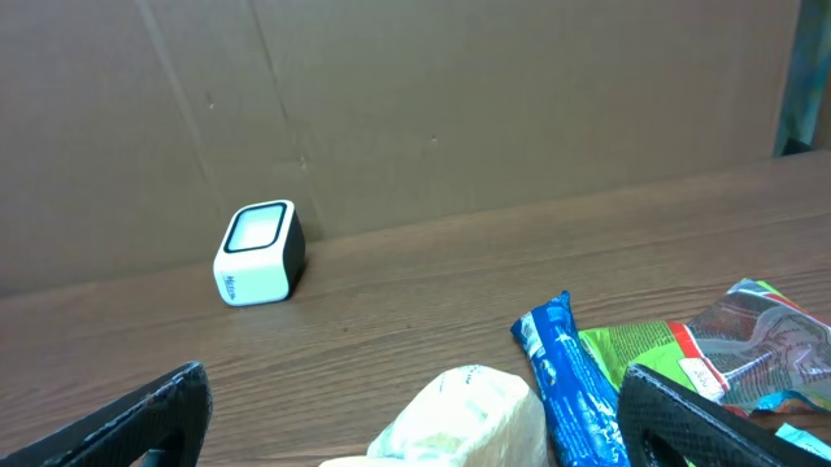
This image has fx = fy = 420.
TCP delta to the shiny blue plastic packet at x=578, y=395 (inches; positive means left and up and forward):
-4.0, -5.1, 4.9
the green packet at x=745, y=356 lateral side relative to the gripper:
right
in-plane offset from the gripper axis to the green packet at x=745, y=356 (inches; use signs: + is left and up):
-7.6, -3.7
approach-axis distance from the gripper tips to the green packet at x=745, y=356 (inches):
4.7
